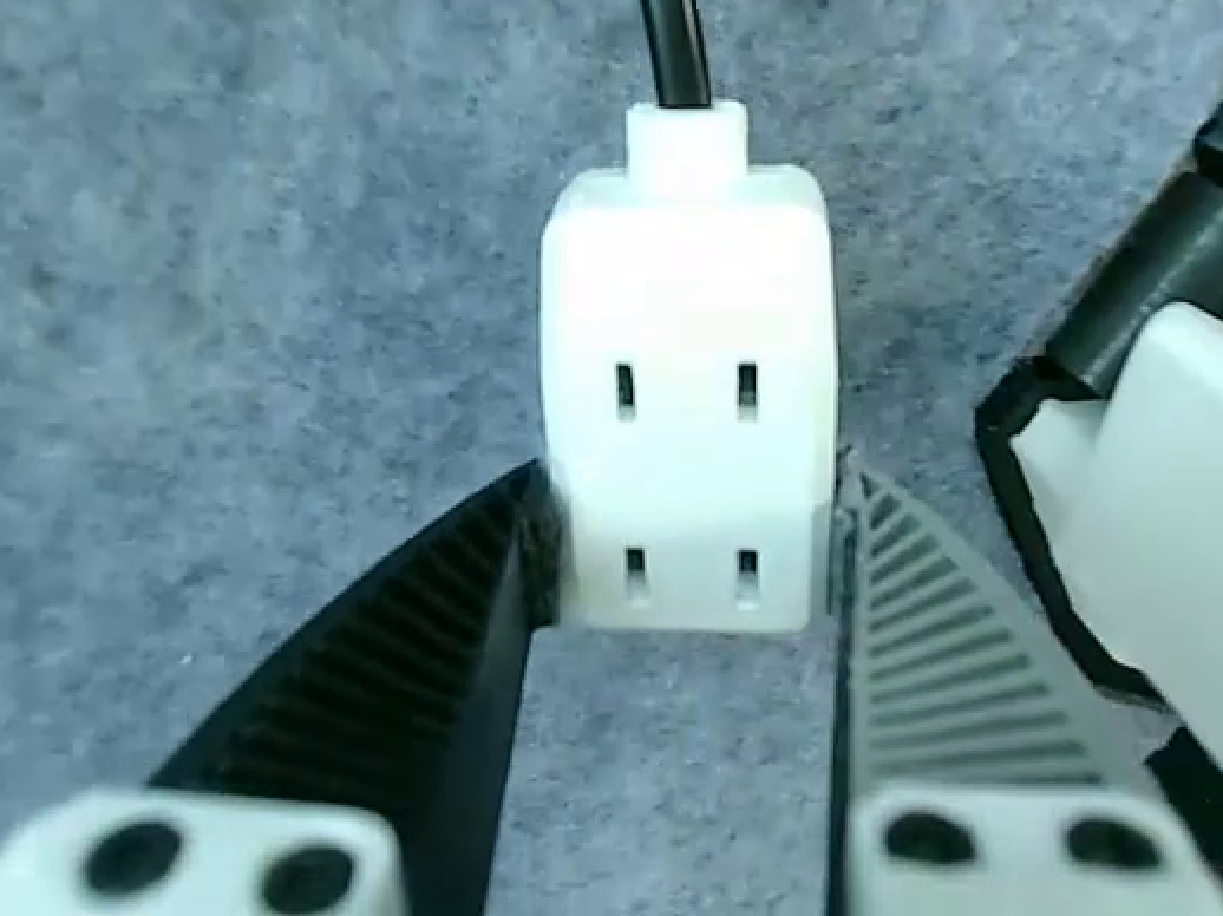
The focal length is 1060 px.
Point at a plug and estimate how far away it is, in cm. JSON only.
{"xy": [690, 350], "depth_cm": 12.2}
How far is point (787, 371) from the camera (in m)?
0.122
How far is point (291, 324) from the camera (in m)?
0.153
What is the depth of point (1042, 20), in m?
0.148
